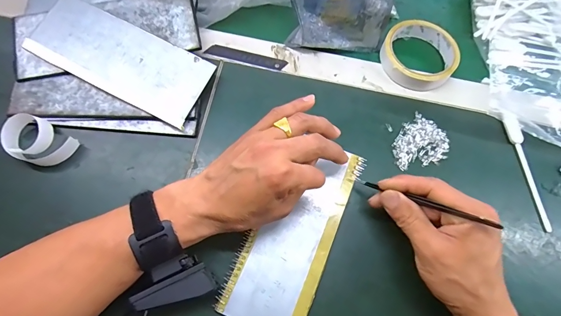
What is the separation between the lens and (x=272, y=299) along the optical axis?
0.31m

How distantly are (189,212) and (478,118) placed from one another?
344 millimetres

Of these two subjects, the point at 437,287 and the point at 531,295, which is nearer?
the point at 437,287

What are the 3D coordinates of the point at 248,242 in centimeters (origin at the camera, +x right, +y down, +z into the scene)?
(-3.2, 8.4, 32.0)

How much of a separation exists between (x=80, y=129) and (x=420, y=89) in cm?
39.5

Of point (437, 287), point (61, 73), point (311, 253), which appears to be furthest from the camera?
point (61, 73)

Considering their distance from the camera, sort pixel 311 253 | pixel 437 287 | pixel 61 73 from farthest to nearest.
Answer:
1. pixel 61 73
2. pixel 311 253
3. pixel 437 287

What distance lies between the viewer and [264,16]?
42.6cm

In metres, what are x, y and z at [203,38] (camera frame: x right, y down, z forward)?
(-0.094, -0.146, 0.391)

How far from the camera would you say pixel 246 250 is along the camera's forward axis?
1.045ft

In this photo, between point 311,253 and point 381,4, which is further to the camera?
point 381,4

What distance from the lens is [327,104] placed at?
373mm

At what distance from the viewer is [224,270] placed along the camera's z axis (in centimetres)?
31.6

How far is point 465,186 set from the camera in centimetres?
35.8

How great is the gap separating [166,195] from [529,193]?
383 mm

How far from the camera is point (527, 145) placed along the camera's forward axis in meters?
0.37

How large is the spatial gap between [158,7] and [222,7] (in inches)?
2.96

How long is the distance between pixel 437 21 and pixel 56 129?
488 mm

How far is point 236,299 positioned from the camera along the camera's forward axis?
304mm

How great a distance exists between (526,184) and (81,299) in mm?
453

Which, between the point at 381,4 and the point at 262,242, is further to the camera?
the point at 381,4

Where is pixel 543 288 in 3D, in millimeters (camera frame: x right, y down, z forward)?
(269, 133, 328)

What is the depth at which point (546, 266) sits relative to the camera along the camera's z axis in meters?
0.33
